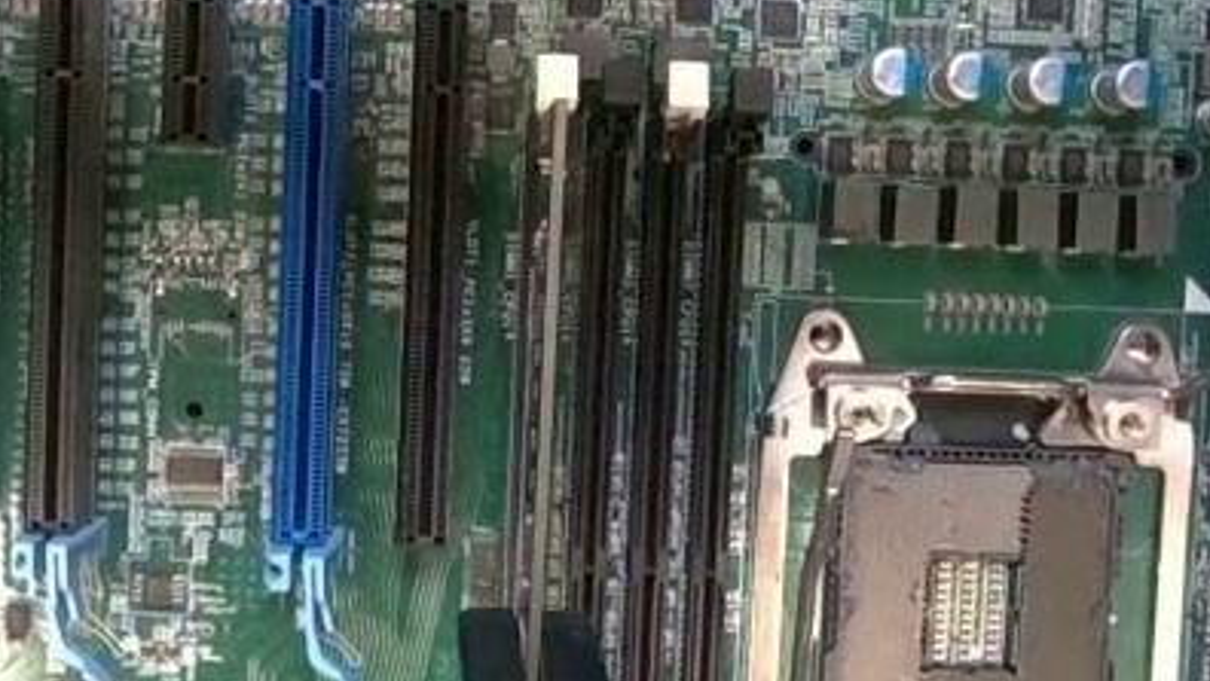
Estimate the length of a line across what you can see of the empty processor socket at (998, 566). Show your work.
True size ~ 7.7 cm
Opposite edges: (750, 557), (1184, 574)
Apparent size = sqrt((1184 - 750)**2 + (574 - 557)**2) = 434 px
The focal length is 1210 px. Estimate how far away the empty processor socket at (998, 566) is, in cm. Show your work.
Depth = focal length * true size / apparent size = 1210 * 7.7 / 434 = 21.5 cm
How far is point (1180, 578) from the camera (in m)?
0.208
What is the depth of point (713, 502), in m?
0.204
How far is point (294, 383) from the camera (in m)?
0.197
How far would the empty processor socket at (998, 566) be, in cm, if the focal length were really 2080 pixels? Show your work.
Depth = focal length * true size / apparent size = 2080 * 7.7 / 434 = 36.9 cm
